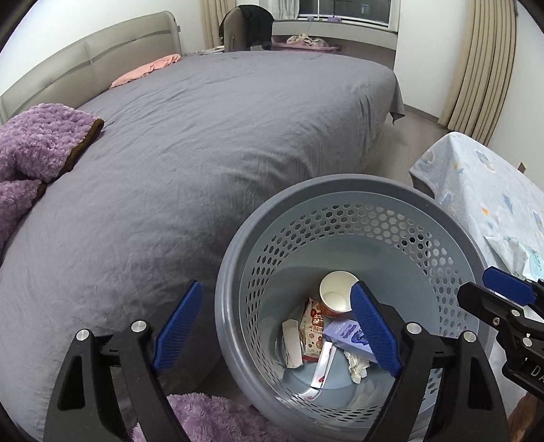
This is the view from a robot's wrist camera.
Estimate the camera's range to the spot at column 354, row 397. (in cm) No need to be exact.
Close to 25cm.
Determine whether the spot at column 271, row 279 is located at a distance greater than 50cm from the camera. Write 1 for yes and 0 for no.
0
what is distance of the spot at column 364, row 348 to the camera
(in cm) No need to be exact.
Depth: 25cm.
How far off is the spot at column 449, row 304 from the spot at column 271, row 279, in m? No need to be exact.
Approximately 0.22m.
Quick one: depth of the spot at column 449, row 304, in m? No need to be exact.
The camera is 0.18m from the spot at column 449, row 304.
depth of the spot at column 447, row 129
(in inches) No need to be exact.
Approximately 54in.
